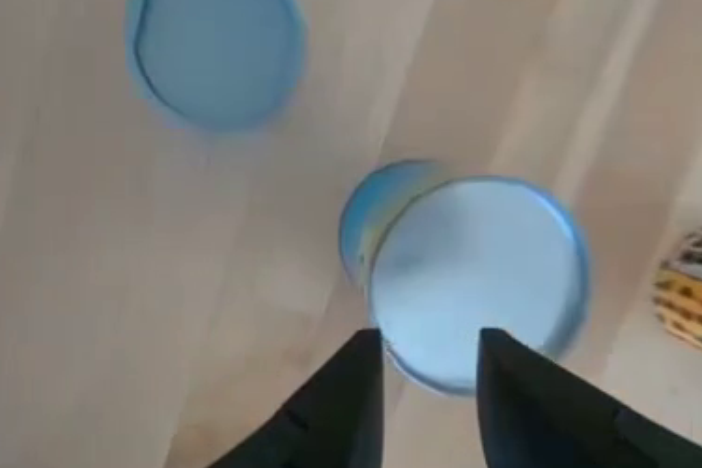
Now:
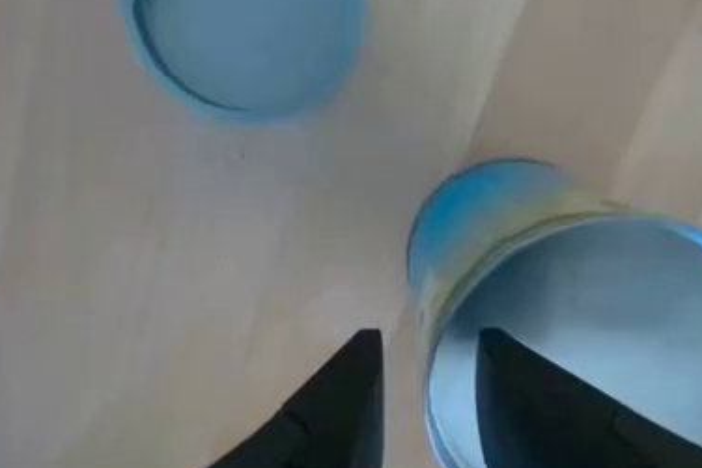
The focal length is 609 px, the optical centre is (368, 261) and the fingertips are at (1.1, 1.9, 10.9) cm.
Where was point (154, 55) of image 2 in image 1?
[145, 77]
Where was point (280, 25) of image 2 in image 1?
[242, 58]
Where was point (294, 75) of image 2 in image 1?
[252, 96]
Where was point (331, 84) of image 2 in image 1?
[281, 104]
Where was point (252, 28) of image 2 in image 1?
[221, 60]
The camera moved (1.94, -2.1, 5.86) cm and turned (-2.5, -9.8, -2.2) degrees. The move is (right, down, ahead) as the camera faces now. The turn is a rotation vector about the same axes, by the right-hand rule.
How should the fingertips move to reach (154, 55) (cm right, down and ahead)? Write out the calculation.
Match in image 1: (145, 77)
Lens distortion: small
With the camera's turn undone = (145, 77) rotated by (2.5, 9.8, 2.2) degrees = (262, 50)
Disparity in x = 262 − 154 = 108 px
Pixels from centre = 262 − 368 = -106 px
Depth = (focal length × move right − pixels from centre × move ahead) / disparity = (609 × 1.94 − (-106) × 5.86) / 108 = (1181.46 − (-621.16)) / 108 = 1802.62 / 108 = 16.7 cm
Right of the camera = (x − centre x) × depth / focal length = (154 − 368) × 16.7 / 609 = -5.9 cm
Down from the camera = (y − centre y) × depth / focal length = (55 − 261) × 16.7 / 609 = -5.6 cm
Offset = (right, down, depth) − fingertips = (-5.9, -5.6, 16.7) − (1.1, 1.9, 10.9) = (-7.0, -7.5, 5.8) cm
Is that point where the fingertips would close? no
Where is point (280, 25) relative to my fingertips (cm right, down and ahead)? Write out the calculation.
Match in image 1: (242, 58)
Lens distortion: small
With the camera's turn undone = (242, 58) rotated by (2.5, 9.8, 2.2) degrees = (355, 30)
Disparity in x = 355 − 280 = 75 px
Pixels from centre = 355 − 368 = -13 px
Depth = (focal length × move right − pixels from centre × move ahead) / disparity = (609 × 1.94 − (-13) × 5.86) / 75 = (1181.46 − (-76.18)) / 75 = 1257.64 / 75 = 16.8 cm
Right of the camera = (x − centre x) × depth / focal length = (280 − 368) × 16.8 / 609 = -2.4 cm
Down from the camera = (y − centre y) × depth / focal length = (25 − 261) × 16.8 / 609 = -6.5 cm
Offset = (right, down, depth) − fingertips = (-2.4, -6.5, 16.8) − (1.1, 1.9, 10.9) = (-3.5, -8.4, 5.9) cm
Is that point where the fingertips would close? no
